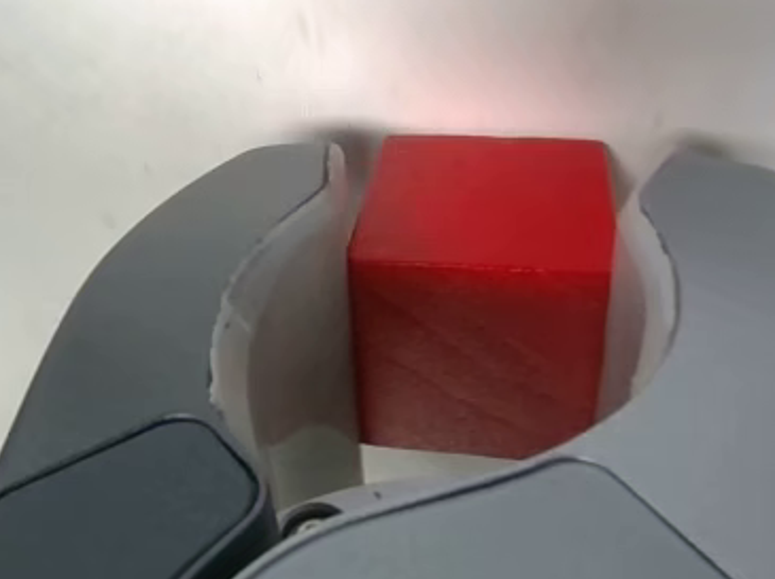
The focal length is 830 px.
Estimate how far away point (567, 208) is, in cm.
12.8
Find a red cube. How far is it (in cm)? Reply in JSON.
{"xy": [483, 238], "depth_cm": 12.3}
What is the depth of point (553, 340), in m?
0.121
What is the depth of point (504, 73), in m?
0.146
